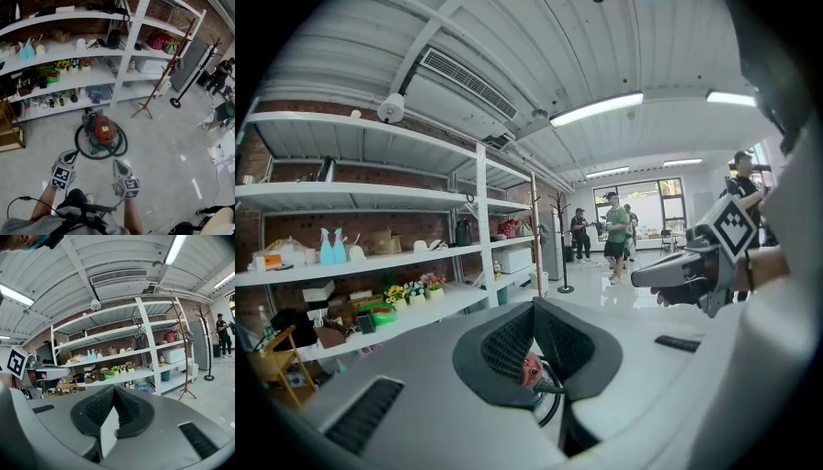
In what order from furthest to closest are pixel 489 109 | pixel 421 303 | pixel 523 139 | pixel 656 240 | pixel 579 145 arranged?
pixel 656 240, pixel 579 145, pixel 523 139, pixel 489 109, pixel 421 303

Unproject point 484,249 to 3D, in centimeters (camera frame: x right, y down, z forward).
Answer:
(-42.0, 12.7, 118.3)

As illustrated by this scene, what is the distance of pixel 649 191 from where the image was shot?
4.269 m

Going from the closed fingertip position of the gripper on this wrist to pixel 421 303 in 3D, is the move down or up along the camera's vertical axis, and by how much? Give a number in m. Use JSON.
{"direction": "down", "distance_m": 0.494}

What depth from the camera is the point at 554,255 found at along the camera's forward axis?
2.760 m

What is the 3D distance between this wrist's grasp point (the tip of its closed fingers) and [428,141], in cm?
122.1

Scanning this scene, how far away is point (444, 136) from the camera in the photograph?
142.3 cm

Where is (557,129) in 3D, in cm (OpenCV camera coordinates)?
(47.5, -193.4, 216.6)

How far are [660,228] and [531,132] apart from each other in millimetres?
5575

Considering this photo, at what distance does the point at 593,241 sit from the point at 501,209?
4503 mm

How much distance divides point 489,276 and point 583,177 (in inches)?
195.94

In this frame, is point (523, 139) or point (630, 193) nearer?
point (523, 139)

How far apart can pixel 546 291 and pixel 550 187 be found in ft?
10.649

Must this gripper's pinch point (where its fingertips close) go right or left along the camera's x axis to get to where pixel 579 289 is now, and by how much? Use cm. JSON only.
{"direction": "right", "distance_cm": 82.7}

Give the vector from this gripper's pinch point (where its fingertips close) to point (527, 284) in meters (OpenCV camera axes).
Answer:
(-0.099, 0.974, 2.676)

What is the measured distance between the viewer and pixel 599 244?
5.227 meters

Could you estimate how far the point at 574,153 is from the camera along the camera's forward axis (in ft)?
10.107

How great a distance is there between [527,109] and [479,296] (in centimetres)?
247.4

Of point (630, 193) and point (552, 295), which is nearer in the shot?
point (552, 295)

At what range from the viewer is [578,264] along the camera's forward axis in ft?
12.467

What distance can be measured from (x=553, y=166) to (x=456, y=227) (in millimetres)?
3551

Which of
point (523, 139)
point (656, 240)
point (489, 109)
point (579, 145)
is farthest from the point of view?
point (656, 240)

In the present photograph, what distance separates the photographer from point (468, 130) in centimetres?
152.2

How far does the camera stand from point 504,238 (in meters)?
1.502

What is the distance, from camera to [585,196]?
207.92 inches

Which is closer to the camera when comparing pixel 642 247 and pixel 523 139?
pixel 523 139

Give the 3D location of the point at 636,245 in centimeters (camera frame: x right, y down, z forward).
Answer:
(404.9, 41.2, 460.4)
